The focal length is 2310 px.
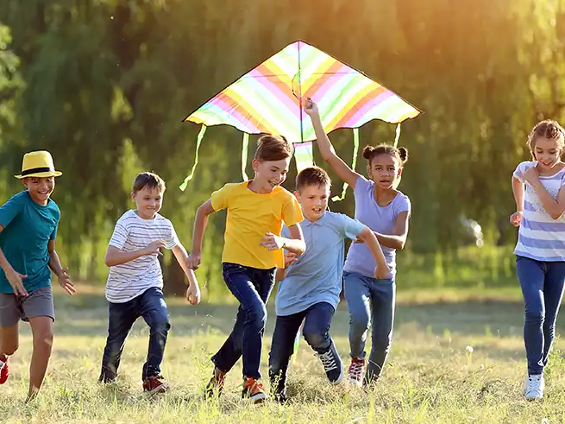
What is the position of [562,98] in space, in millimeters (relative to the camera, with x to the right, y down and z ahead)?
(3978, -1603, 32742)

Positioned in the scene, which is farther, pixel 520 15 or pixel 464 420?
pixel 520 15

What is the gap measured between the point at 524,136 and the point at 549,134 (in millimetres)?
17426

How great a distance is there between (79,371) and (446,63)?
14.1 meters

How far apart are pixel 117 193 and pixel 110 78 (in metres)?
1.77

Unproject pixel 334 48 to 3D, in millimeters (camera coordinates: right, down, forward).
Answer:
(672, -2118, 29978)

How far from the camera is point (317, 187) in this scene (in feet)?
45.4

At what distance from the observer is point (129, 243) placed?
47.4ft

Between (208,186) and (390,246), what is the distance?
18697mm

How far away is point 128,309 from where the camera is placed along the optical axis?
47.7 ft

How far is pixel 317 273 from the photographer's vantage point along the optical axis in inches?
543

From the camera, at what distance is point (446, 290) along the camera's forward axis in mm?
49439

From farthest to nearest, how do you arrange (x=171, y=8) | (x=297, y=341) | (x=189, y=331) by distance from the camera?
(x=171, y=8) → (x=189, y=331) → (x=297, y=341)

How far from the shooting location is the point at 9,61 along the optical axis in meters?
34.9

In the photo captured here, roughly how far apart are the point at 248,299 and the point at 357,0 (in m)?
17.5

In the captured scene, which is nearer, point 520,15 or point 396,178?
point 396,178

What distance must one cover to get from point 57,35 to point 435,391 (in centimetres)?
2064

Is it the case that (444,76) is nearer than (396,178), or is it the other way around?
(396,178)

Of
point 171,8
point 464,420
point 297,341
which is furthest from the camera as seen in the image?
point 171,8

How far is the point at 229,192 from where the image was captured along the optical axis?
44.8ft

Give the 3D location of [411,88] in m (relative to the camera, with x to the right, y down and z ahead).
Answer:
(1.70, -1.62, 30.32)

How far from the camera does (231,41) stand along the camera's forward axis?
31210 millimetres

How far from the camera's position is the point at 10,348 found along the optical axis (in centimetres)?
1451
